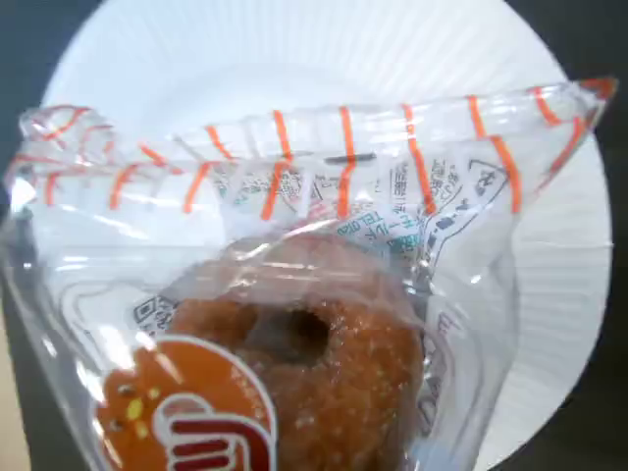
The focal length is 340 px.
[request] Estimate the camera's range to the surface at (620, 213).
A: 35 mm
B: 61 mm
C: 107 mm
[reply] C
